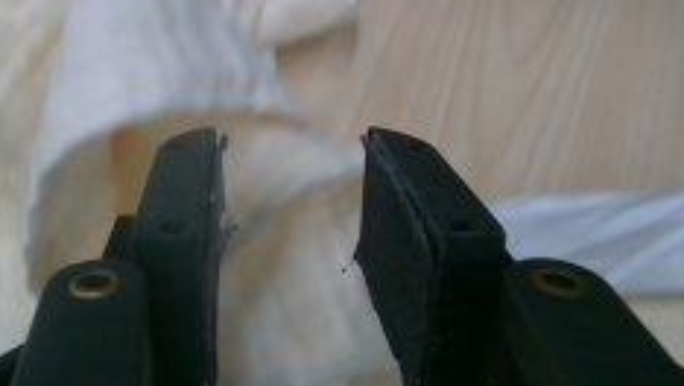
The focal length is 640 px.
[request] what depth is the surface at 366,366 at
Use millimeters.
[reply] I'd estimate 151 millimeters.
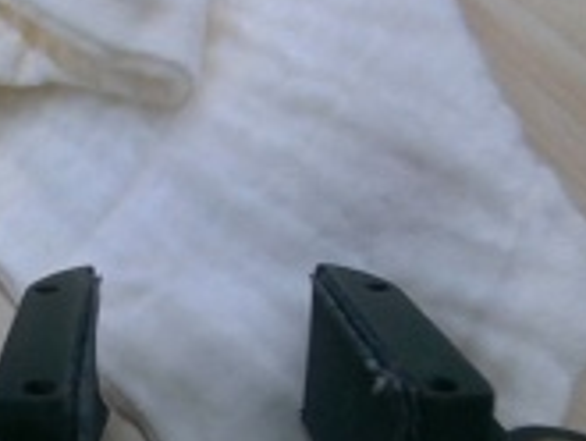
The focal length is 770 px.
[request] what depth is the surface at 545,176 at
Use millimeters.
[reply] I'd estimate 120 millimeters.
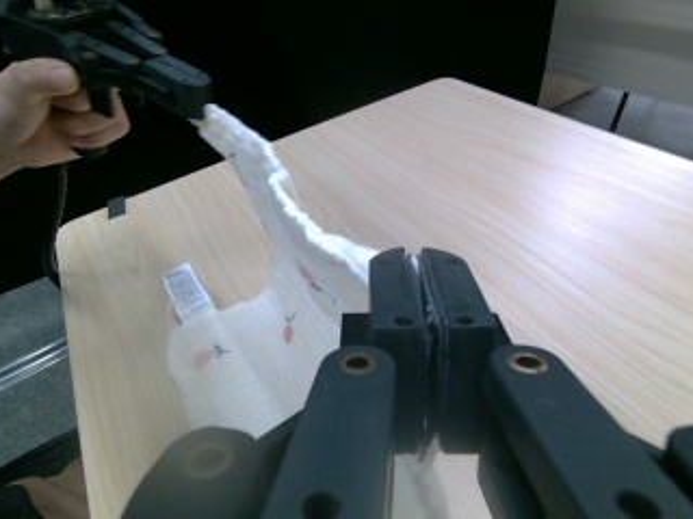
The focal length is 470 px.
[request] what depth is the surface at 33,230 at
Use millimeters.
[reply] I'd estimate 1366 millimeters.
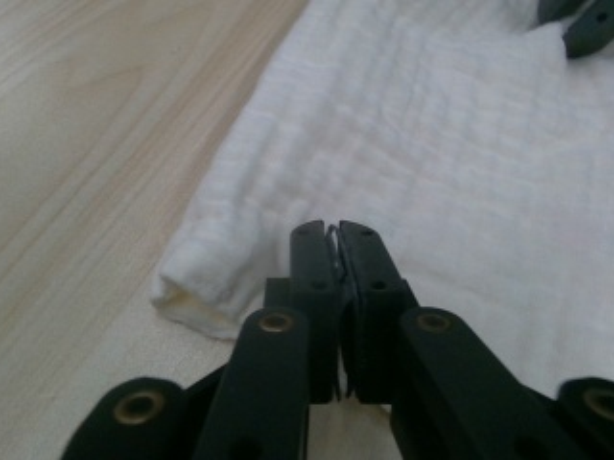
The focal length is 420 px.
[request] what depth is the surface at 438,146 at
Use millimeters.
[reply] I'd estimate 140 millimeters.
